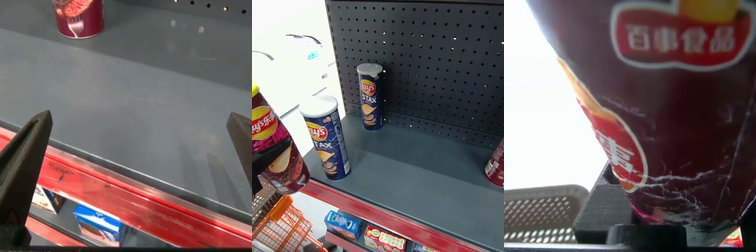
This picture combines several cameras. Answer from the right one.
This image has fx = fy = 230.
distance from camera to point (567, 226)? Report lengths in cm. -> That's 38.7 centimetres.
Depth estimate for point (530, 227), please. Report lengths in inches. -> Estimated at 15.3 inches.
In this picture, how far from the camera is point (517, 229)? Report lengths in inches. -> I'd estimate 15.4 inches.
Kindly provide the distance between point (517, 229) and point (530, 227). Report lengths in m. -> Close to 0.021 metres.
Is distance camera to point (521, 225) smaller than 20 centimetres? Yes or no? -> no
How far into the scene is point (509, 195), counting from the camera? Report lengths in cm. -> Roughly 36.3 centimetres from the viewpoint.
